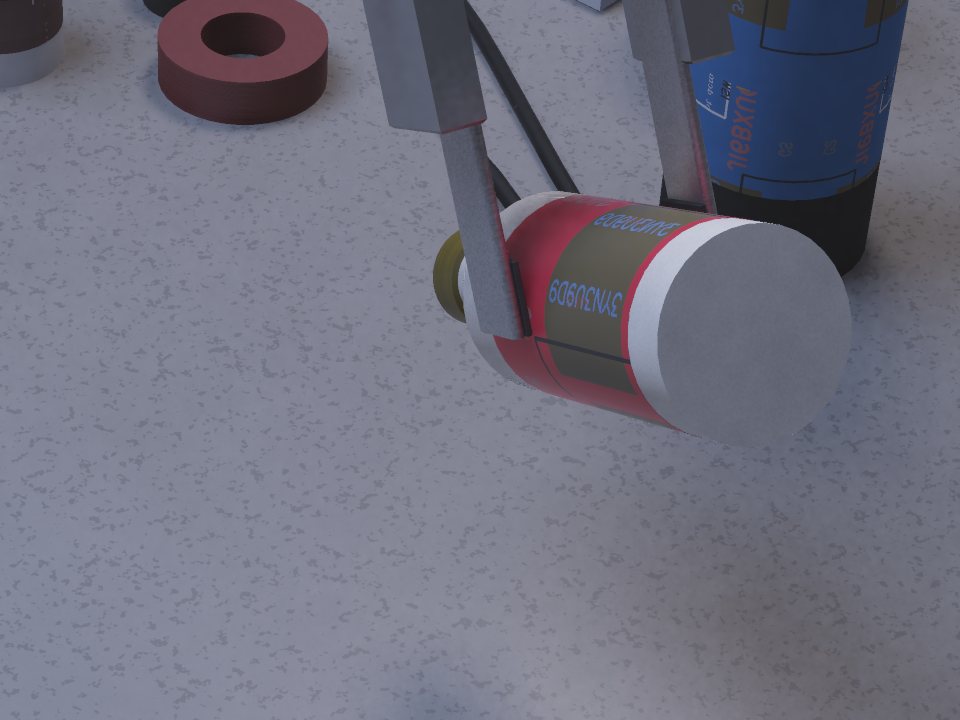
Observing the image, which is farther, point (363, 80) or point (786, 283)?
point (363, 80)

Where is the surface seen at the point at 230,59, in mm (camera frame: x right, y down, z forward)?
(-93, -112, 1122)

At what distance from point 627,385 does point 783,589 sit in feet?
0.66

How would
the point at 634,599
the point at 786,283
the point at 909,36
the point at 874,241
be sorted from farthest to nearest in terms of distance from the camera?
the point at 909,36, the point at 874,241, the point at 634,599, the point at 786,283

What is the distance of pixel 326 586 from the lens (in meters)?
0.93

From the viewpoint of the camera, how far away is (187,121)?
112.2cm

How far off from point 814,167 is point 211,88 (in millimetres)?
233

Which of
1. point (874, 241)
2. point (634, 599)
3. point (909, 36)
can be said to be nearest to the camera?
point (634, 599)

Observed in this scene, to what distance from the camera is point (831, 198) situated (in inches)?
40.99

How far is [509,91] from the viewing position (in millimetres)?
1140

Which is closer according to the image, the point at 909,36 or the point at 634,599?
the point at 634,599

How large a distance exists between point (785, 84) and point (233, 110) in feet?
0.73

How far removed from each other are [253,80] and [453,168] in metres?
0.32

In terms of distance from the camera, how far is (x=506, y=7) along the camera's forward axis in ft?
3.93

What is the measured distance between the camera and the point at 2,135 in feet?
3.63

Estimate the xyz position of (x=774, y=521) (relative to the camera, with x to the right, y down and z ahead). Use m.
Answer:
(0.095, 0.052, 0.967)

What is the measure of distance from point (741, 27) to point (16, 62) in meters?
0.29

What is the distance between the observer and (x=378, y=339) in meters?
1.03

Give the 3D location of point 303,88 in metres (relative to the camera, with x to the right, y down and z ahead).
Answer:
(-0.066, -0.102, 1.125)

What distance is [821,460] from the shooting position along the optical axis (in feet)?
3.25

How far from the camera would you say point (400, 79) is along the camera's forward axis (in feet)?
2.59

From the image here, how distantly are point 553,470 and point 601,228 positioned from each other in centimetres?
20.6

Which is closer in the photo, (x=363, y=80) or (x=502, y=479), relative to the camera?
(x=502, y=479)
